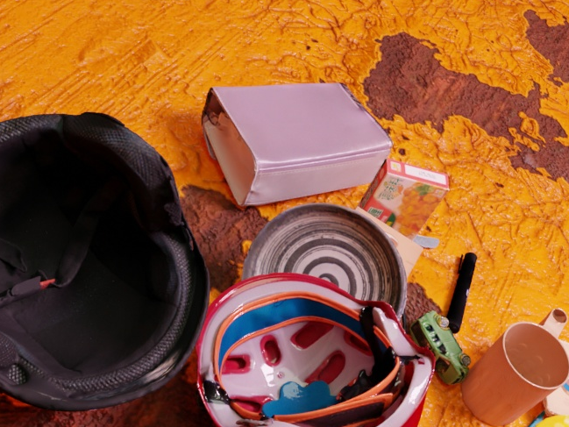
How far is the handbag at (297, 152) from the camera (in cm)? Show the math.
Edges: (207, 147), (391, 140)
Real span parallel to the image plane ≈ 23.1 cm
Span in the image = √((391 - 207)² + (147 - 140)²) = 184 px
Focal length ≈ 800 px
Depth = focal length × real span / span in the image = 800 × 23.1 / 184 = 100.4 cm
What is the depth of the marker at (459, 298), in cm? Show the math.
Edges: (470, 252), (452, 332)
Real span parallel to the image plane ≈ 10.4 cm
Span in the image = √((470 - 452)² + (332 - 252)²) = 82 px
Depth = focal length × real span / span in the image = 800 × 10.4 / 82 = 101.5 cm
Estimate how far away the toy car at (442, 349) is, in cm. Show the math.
Edges: (421, 315), (463, 380)
Real span parallel to the image plane ≈ 8.9 cm
Span in the image = √((463 - 421)² + (380 - 315)²) = 77 px
Depth = focal length × real span / span in the image = 800 × 8.9 / 77 = 92.5 cm
